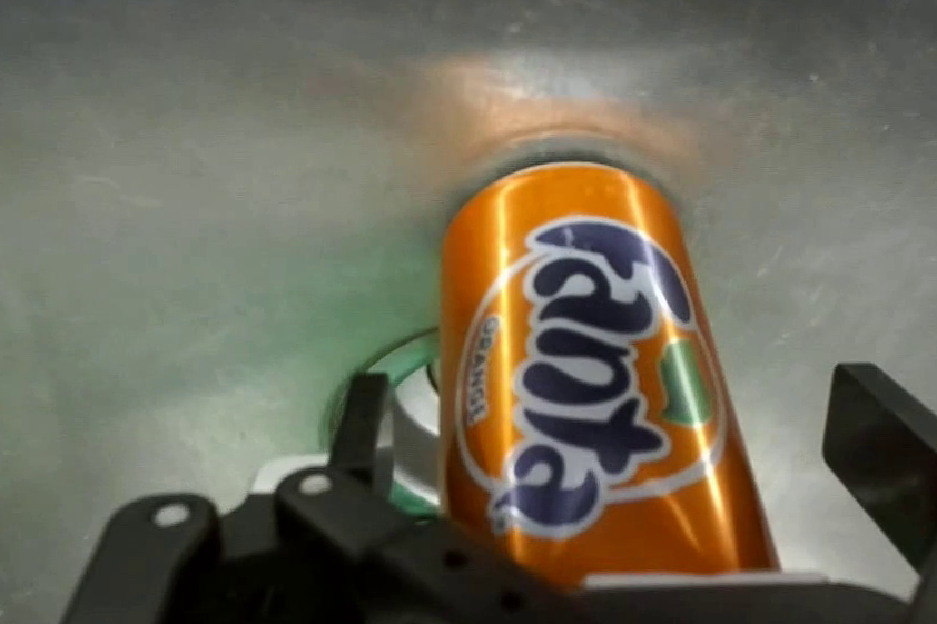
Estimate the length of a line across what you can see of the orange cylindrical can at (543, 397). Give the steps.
True size ~ 5.2 cm
Edges: (441, 427), (713, 349)
Size in the image = sqrt((713 - 441)**2 + (427 - 349)**2) = 283 px
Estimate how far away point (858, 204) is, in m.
0.188
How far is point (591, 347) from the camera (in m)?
0.142
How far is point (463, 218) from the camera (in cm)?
18.0
